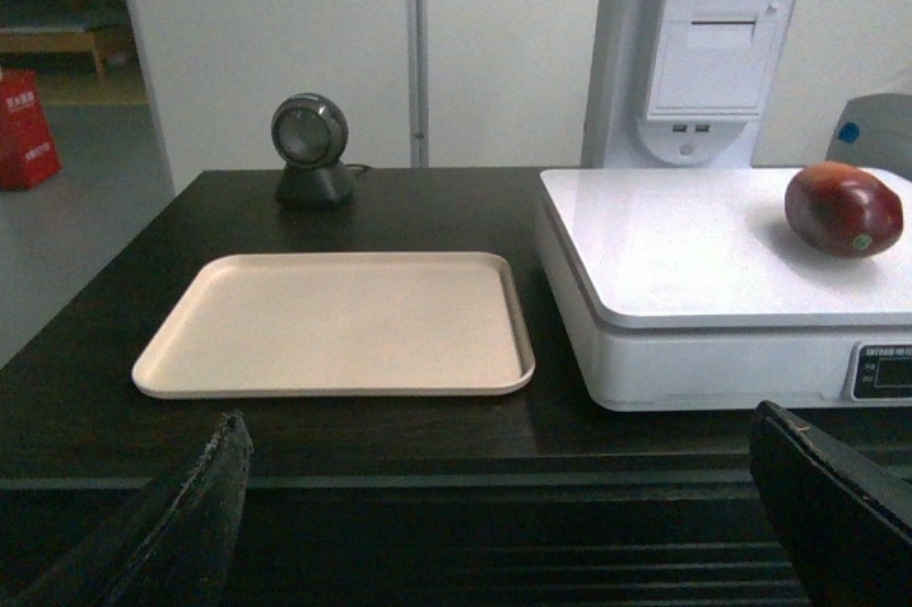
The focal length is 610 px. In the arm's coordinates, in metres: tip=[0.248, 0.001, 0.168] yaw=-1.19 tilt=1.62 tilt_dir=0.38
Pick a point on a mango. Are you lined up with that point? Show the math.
Mango: pixel (844, 209)
Spot straight below the gripper: below the image
Gap right in the image: about 0.262 m
Gap up in the image: about 0.303 m
Image right, in the arm's axes = (cos(yaw), sin(yaw)) = (cos(-1.19), sin(-1.19)) = (0.372, -0.928)
Image up, in the arm's axes = (-sin(yaw), cos(yaw)) = (0.928, 0.372)
Move = gap right * image right + gap up * image up = 0.262 * (0.372, -0.928) + 0.303 * (0.928, 0.372) = (0.379, -0.130) m
New position = tip + move = (0.248, 0.001) + (0.379, -0.130) = (0.627, -0.129) m
Length of the move = sqrt(0.379^2 + (-0.130)^2) = 0.401 m
Lined up (within 0.02 m)? 0.401 >= 0.02, so no
